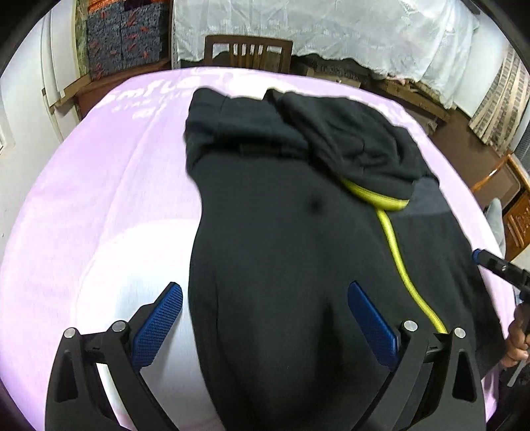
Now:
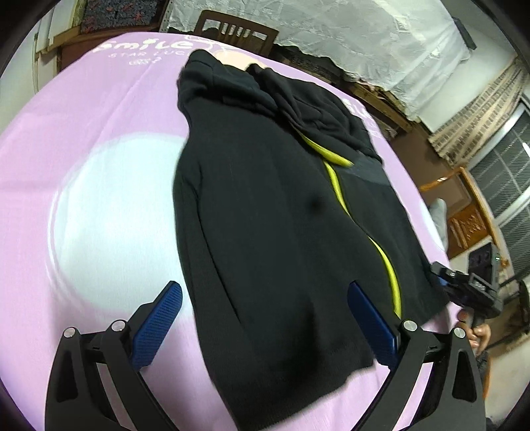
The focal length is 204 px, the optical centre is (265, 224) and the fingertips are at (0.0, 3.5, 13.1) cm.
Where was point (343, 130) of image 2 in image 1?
[392, 159]
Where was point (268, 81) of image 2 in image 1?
[291, 111]
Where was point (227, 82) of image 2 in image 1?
[237, 127]
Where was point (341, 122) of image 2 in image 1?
[388, 147]
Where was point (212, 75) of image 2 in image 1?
[217, 122]
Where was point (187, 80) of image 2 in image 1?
[192, 132]
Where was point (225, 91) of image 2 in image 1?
[239, 139]
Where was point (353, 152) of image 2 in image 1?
[408, 187]
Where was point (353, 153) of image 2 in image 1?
[409, 187]
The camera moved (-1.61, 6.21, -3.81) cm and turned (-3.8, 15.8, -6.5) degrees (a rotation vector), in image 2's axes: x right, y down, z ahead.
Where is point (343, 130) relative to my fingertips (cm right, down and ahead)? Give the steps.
Match in image 1: (392, 159)
Lens distortion: too large to triangulate
Estimated depth ≈ 25.0 cm
Right of the camera ≈ 10.9 cm
Down from the camera ≈ -13.3 cm
From the fingertips = (right, down, depth) - fingertips = (10.9, -13.3, 25.0) - (0.0, 3.5, 13.1) = (10.9, -16.8, 11.9) cm
Between the fingers? no
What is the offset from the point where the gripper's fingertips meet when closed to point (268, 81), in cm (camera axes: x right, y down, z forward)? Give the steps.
Match in image 1: (291, 111)
Lens distortion: too large to triangulate
Estimated depth ≈ 24.4 cm
Right of the camera ≈ 0.4 cm
Down from the camera ≈ -20.8 cm
From the fingertips = (right, down, depth) - fingertips = (0.4, -20.8, 24.4) - (0.0, 3.5, 13.1) = (0.4, -24.3, 11.3) cm
Between the fingers? no
